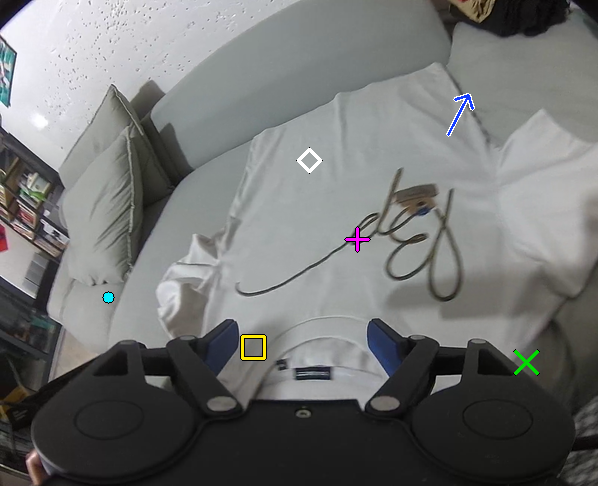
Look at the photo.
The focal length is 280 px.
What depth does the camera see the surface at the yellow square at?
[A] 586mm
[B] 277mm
[B] 277mm
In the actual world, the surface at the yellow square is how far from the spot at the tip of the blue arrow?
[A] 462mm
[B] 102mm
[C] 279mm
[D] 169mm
[A] 462mm
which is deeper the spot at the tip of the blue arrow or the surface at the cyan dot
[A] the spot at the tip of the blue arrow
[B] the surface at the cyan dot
[B] the surface at the cyan dot
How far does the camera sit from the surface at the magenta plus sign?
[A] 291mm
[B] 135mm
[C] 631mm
[A] 291mm
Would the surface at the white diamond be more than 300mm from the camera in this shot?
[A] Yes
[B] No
[A] Yes
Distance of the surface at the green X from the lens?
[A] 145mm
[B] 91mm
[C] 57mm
[A] 145mm
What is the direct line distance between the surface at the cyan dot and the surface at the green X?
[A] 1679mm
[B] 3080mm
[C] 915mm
[C] 915mm
